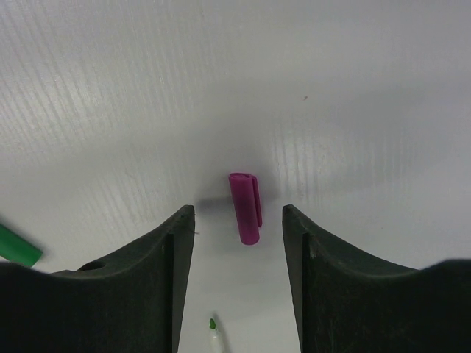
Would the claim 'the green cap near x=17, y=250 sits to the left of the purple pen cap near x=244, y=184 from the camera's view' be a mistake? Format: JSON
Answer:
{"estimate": "no"}
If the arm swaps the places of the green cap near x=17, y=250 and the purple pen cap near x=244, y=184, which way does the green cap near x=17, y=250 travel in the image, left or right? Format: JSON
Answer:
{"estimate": "right"}
